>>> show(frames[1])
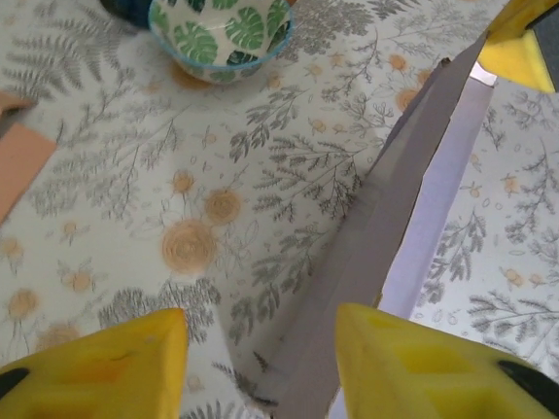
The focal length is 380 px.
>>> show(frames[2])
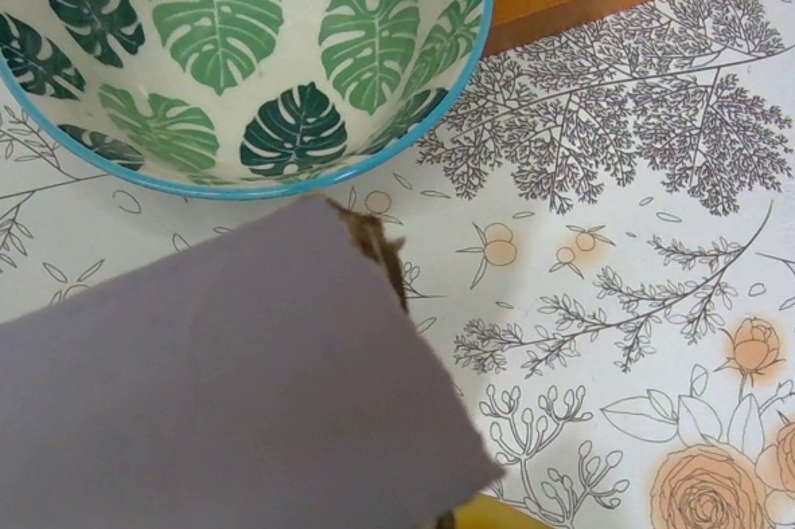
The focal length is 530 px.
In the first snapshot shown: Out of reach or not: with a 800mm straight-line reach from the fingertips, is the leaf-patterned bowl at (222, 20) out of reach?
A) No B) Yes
A)
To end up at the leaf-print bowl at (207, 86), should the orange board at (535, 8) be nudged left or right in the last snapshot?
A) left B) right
A)
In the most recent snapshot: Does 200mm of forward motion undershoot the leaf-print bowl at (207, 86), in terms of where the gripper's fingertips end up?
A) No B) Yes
A)
